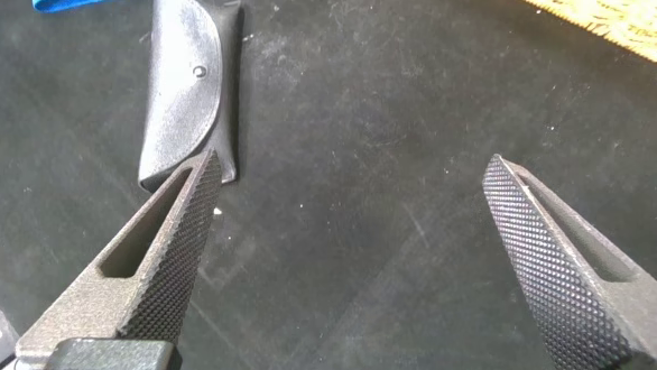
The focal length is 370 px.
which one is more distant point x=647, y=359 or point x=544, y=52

Point x=544, y=52

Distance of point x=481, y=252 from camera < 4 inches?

No

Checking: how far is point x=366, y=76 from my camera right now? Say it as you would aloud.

Eleven inches

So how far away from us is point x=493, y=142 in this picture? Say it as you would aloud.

Ten inches

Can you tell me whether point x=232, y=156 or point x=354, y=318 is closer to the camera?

Point x=354, y=318

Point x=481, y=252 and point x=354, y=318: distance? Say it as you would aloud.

Four inches

